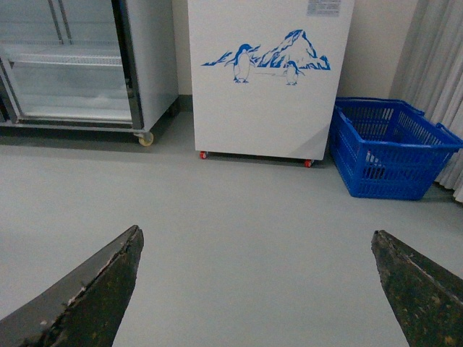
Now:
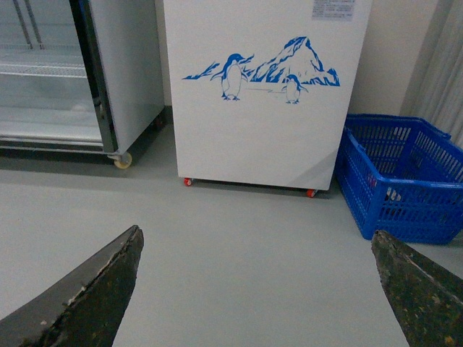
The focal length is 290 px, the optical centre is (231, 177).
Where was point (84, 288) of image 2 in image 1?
on the gripper
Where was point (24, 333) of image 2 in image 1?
on the gripper
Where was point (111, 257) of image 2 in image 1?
on the gripper
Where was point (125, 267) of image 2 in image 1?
on the gripper
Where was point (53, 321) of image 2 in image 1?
on the gripper
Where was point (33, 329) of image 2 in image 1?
on the gripper
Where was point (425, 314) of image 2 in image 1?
on the gripper
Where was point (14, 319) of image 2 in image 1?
on the gripper
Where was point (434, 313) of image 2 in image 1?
on the gripper
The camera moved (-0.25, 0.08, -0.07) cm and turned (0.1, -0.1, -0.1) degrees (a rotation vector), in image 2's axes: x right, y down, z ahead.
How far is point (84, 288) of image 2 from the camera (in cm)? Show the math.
Match in image 1: it moves with the camera, so can't triangulate
Depth ≈ 6.8 cm
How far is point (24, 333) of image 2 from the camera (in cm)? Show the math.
Match in image 1: it moves with the camera, so can't triangulate
Depth ≈ 5.6 cm
